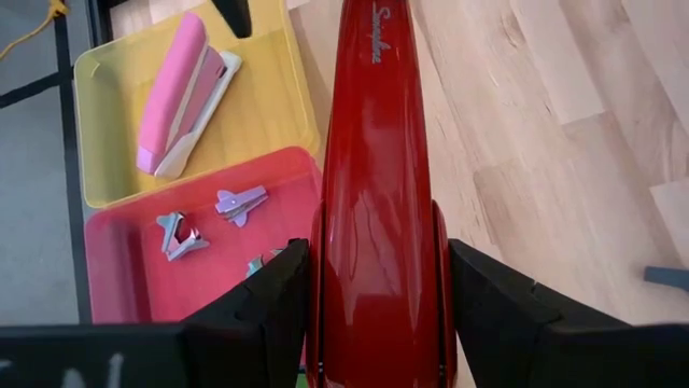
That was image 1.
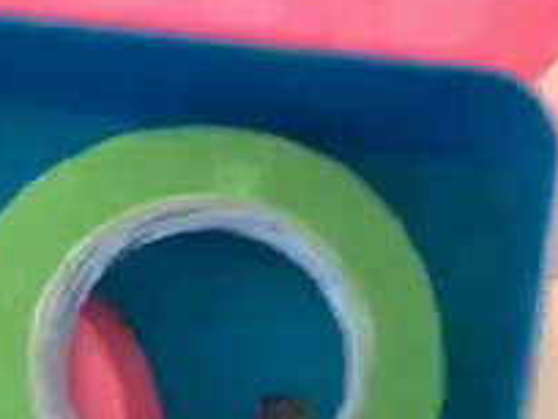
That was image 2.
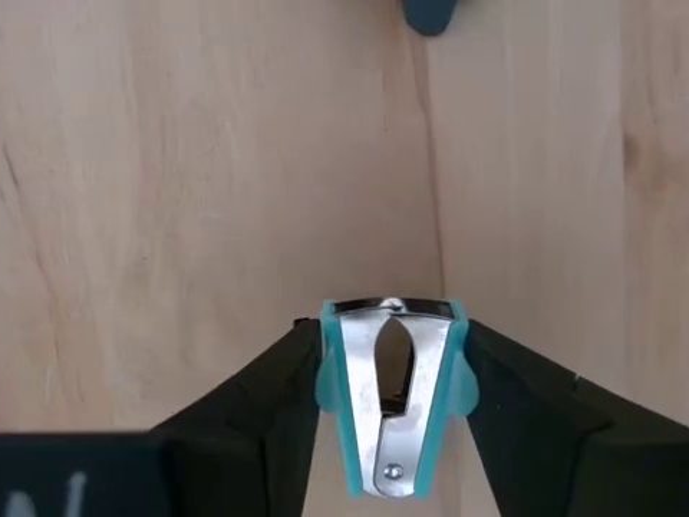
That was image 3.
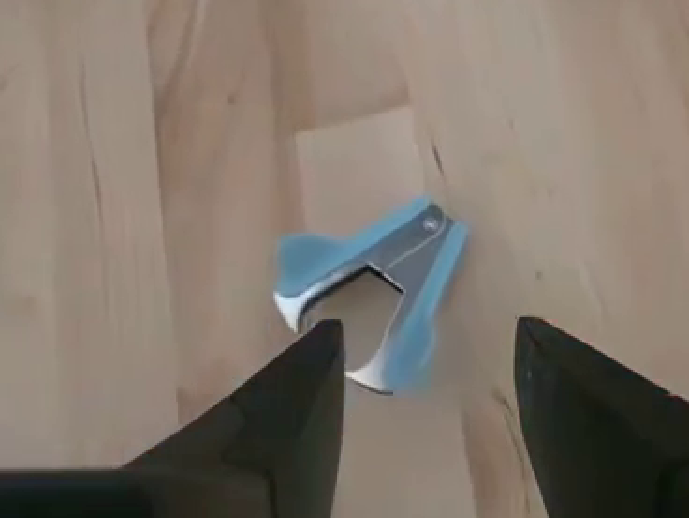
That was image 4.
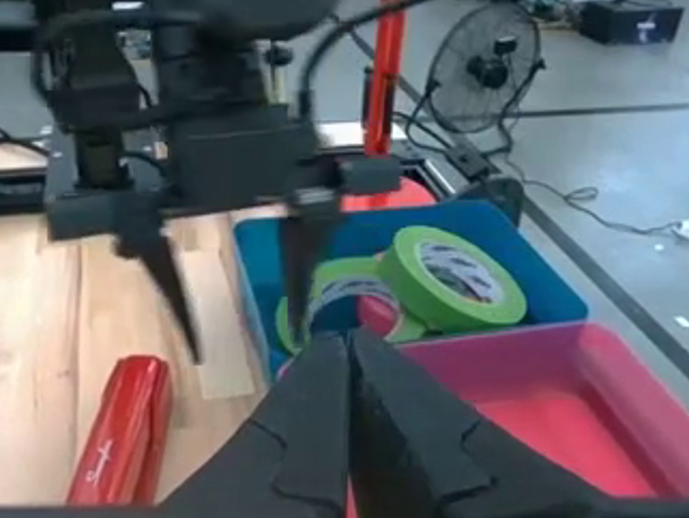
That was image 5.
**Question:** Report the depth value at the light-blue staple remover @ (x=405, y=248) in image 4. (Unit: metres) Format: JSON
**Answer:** {"result_m": 0.172}

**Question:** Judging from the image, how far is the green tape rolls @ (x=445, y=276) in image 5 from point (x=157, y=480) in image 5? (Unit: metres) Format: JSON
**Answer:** {"result_m": 0.271}

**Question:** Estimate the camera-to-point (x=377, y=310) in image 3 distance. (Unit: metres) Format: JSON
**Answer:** {"result_m": 0.098}

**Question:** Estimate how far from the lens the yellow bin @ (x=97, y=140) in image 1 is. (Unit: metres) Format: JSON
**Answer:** {"result_m": 0.387}

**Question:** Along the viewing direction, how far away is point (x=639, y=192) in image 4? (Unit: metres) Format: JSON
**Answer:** {"result_m": 0.167}

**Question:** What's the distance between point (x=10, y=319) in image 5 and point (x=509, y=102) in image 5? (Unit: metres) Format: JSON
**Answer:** {"result_m": 2.683}

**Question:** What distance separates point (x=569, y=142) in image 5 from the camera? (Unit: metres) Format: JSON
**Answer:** {"result_m": 3.136}

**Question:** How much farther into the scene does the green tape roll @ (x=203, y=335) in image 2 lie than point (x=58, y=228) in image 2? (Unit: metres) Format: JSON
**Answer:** {"result_m": 0.036}

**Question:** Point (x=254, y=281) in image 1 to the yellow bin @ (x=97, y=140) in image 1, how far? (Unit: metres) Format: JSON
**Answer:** {"result_m": 0.414}

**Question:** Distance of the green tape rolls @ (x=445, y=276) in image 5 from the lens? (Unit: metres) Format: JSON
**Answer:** {"result_m": 0.574}

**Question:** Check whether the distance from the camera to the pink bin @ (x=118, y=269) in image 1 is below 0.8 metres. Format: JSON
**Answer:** {"result": true}

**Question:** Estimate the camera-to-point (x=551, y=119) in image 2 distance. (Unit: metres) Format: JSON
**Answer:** {"result_m": 0.188}

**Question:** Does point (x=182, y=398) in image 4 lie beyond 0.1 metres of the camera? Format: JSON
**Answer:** {"result": true}

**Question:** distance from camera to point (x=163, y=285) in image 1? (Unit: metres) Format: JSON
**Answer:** {"result_m": 0.396}

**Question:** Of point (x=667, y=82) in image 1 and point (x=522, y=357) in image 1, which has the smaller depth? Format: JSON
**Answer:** {"result": "point (x=522, y=357) in image 1"}

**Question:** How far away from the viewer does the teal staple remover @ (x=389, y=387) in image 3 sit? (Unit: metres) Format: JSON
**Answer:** {"result_m": 0.109}

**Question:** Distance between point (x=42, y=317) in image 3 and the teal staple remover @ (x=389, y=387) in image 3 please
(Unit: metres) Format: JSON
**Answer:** {"result_m": 0.094}

